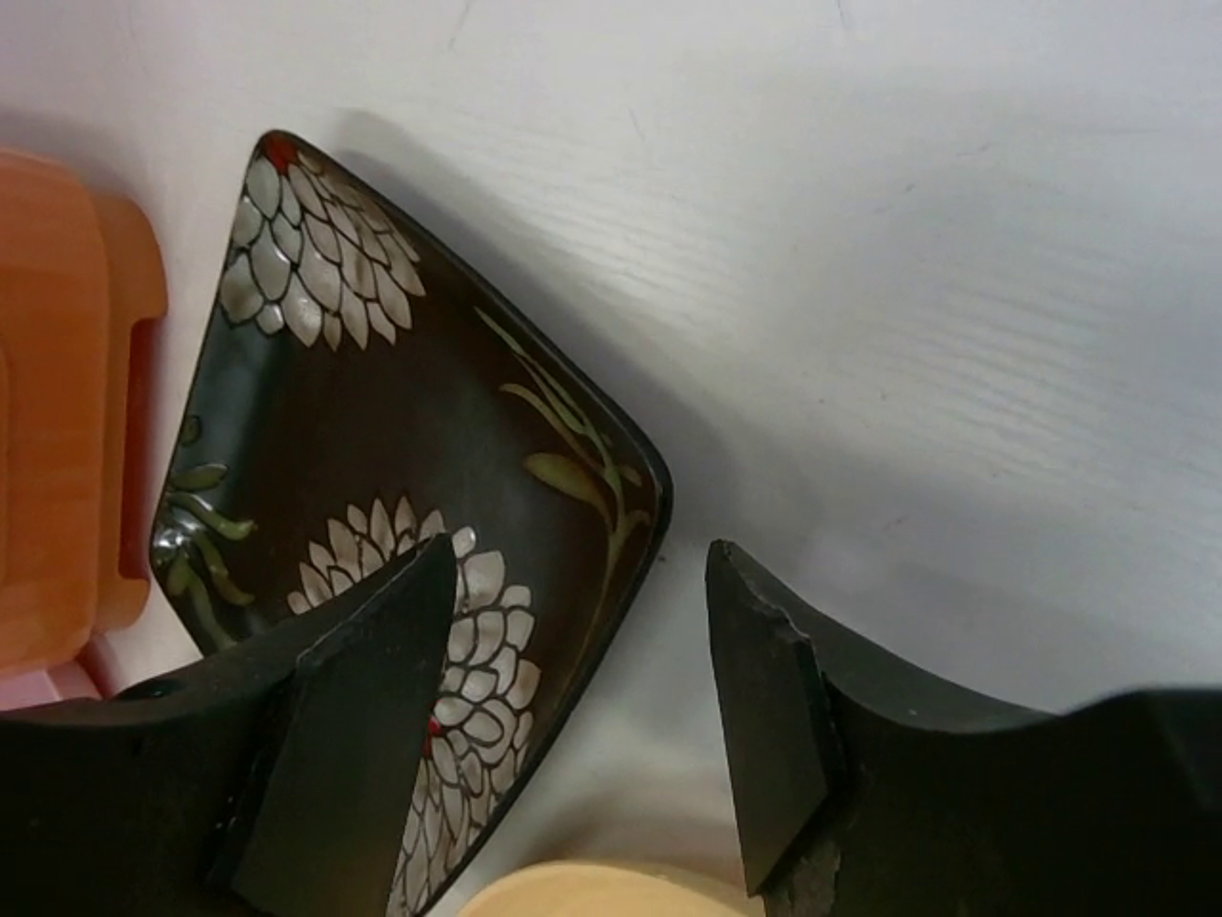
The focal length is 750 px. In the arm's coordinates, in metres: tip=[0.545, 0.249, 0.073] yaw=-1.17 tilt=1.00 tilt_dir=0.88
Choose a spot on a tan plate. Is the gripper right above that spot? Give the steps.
Tan plate: pixel (554, 889)
Where the gripper would land: (635, 542)
Offset right in the picture ~ -0.035 m
Offset up in the picture ~ -0.100 m
Picture right, in the arm's axes = (cos(yaw), sin(yaw)) = (cos(-1.17), sin(-1.17)) = (0.390, -0.921)
Picture up, in the arm's axes = (-sin(yaw), cos(yaw)) = (0.921, 0.390)
Move = offset right * picture right + offset up * picture up = -0.035 * (0.390, -0.921) + (-0.100) * (0.921, 0.390) = (-0.106, -0.007) m
Goal = tip + move = (0.545, 0.249) + (-0.106, -0.007) = (0.439, 0.242) m
Distance to move = sqrt((-0.106)**2 + (-0.007)**2) = 0.106 m
Lined up (within 0.02 m)? 0.106 >= 0.02, so no
